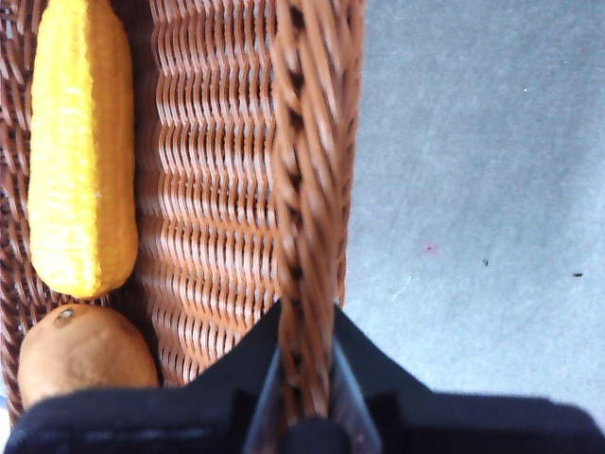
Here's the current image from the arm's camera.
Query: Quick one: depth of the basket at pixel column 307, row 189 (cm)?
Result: 9.6
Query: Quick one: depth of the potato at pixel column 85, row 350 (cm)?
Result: 18.6
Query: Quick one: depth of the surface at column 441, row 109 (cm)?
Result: 28.9
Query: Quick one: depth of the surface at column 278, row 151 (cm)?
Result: 9.8
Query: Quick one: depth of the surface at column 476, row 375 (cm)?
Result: 29.9
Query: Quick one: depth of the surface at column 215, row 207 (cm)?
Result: 18.3
